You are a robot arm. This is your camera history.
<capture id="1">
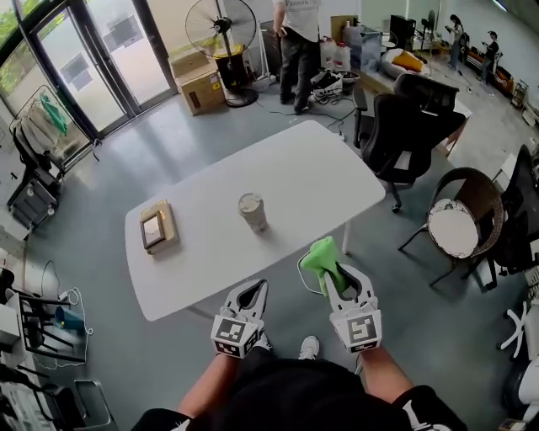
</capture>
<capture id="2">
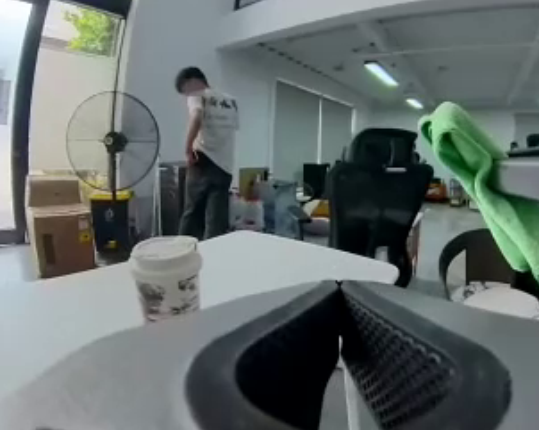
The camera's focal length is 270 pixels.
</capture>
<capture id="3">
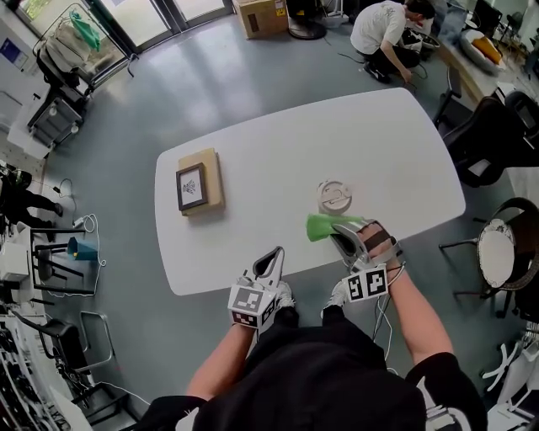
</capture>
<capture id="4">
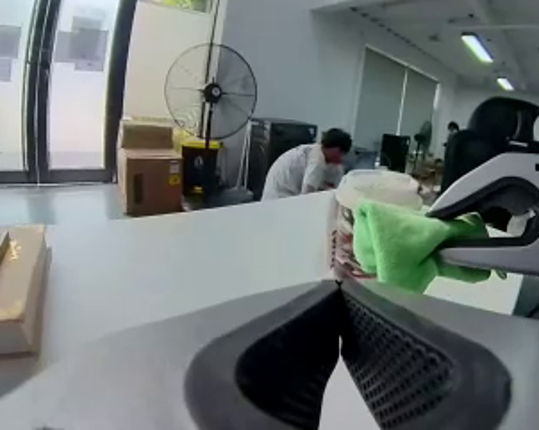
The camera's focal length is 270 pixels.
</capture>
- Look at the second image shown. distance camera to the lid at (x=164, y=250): 0.34 metres
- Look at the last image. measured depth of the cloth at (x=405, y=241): 0.18 metres
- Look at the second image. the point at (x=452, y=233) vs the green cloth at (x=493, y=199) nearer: The green cloth at (x=493, y=199)
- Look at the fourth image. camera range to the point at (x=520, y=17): 1.70 metres
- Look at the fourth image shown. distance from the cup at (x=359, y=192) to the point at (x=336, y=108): 3.91 metres
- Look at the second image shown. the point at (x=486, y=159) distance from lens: 0.14 metres
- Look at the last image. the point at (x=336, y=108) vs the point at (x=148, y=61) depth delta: 1.17 metres
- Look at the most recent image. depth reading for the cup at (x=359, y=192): 0.24 metres
